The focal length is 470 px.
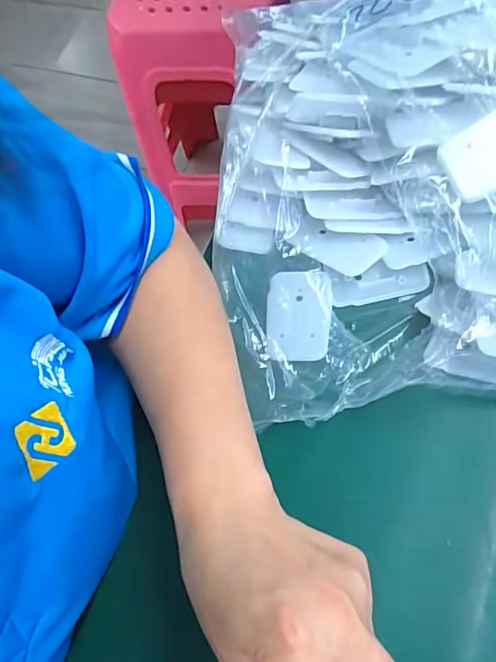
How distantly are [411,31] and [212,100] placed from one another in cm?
68.9

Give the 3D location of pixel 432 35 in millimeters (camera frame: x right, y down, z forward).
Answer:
(115, -178, 321)

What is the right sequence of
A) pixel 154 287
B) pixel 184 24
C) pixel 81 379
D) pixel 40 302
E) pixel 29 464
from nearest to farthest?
pixel 29 464 → pixel 40 302 → pixel 81 379 → pixel 154 287 → pixel 184 24

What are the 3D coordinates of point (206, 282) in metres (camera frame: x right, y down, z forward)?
(-0.026, -0.028, 0.312)

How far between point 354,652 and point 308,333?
203 millimetres

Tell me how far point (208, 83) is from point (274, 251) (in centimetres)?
68.2

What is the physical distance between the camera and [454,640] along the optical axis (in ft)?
0.748

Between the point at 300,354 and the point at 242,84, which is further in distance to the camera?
the point at 242,84

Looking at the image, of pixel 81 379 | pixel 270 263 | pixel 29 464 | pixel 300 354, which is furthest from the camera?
pixel 270 263

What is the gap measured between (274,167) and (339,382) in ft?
0.517

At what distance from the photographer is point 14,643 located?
179 mm

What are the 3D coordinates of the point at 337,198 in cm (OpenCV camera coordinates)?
(6.3, -8.8, 34.5)

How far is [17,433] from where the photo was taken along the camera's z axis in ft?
0.571

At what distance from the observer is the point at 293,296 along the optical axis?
1.113 feet

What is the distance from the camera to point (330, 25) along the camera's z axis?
365 mm

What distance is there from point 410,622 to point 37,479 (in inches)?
8.51

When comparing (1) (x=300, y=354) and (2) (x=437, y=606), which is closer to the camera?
(2) (x=437, y=606)

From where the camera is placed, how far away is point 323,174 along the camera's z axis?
0.346m

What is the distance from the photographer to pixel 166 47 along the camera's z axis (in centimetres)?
90.7

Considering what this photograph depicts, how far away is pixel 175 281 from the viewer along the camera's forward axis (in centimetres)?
29.6

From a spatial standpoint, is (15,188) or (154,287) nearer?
(15,188)

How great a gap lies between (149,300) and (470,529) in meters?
0.230

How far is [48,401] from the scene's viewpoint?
193 mm
